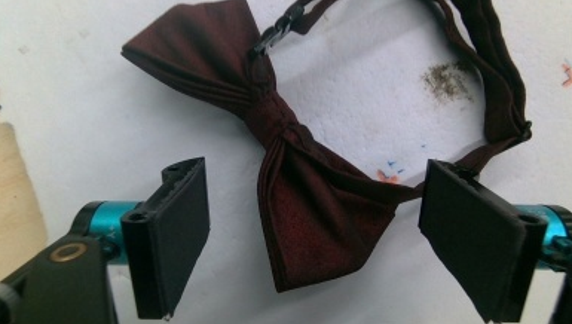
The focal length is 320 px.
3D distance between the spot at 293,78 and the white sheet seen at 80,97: 3.6 inches
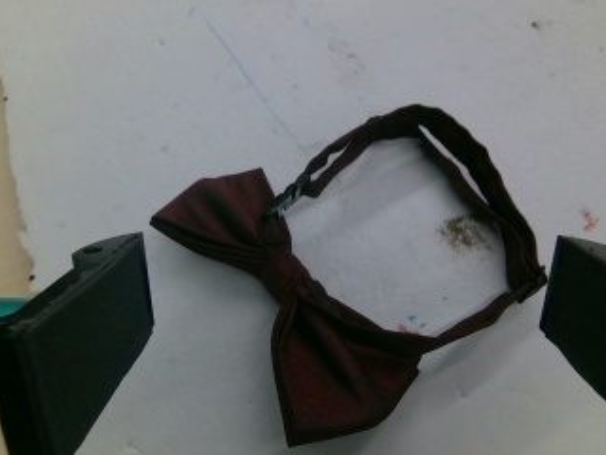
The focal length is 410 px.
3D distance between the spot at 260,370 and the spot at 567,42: 9.9 inches
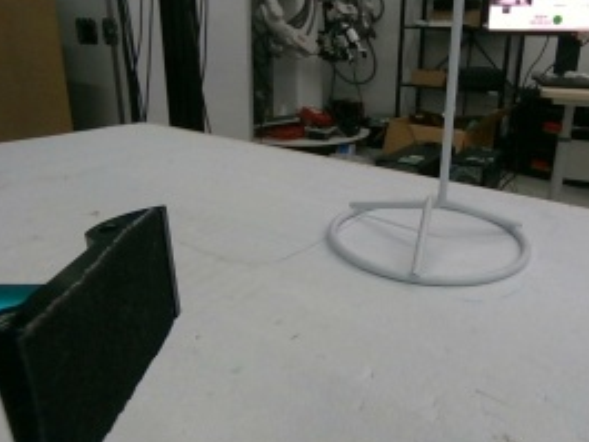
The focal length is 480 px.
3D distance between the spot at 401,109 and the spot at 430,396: 137.4 inches
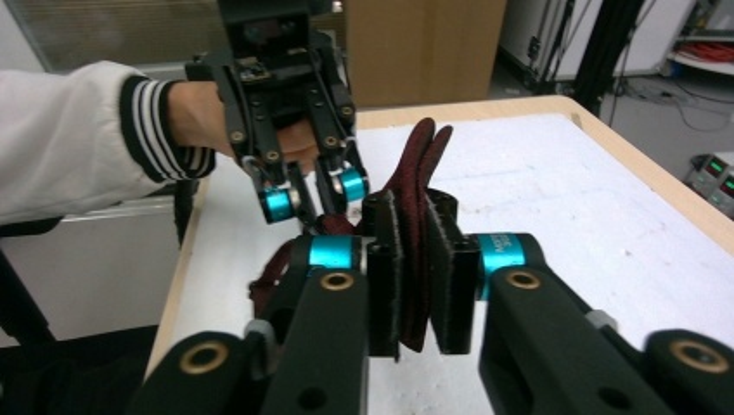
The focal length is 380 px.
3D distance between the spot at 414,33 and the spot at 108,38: 51.8 inches
